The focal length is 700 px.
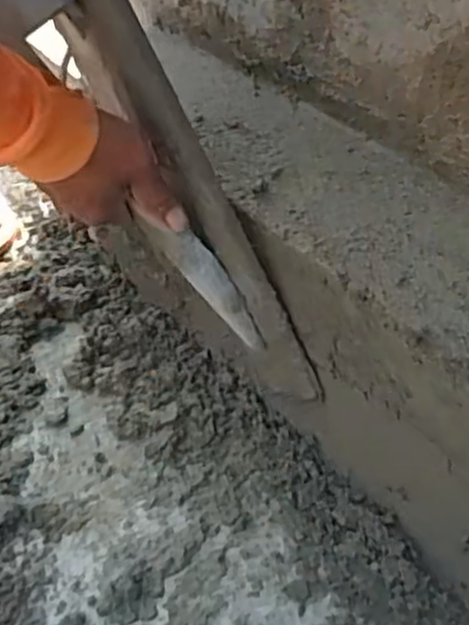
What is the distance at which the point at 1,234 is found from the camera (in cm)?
83.7

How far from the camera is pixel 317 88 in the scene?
0.547 meters

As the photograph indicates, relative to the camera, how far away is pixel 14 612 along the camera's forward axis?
1.771ft

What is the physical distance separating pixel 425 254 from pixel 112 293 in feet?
1.291

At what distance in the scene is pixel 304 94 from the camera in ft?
1.835

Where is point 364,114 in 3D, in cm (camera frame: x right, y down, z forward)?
(10.0, -15.2, 51.8)

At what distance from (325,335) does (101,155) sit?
196mm

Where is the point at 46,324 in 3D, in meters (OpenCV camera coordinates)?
(-0.178, 0.008, 0.728)

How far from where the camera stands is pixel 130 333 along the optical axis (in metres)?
0.711

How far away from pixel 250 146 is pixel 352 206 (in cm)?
11.0

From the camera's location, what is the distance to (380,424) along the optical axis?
0.501 meters

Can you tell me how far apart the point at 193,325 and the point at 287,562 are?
0.243 metres

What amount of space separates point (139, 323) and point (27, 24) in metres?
0.327

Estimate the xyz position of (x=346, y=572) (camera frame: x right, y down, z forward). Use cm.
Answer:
(8.5, 18.8, 53.4)

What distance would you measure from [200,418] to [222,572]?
0.443 ft

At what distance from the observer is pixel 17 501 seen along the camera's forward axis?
58.9 centimetres

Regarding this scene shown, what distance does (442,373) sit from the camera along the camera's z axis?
41.8 centimetres

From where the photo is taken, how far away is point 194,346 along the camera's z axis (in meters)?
0.693
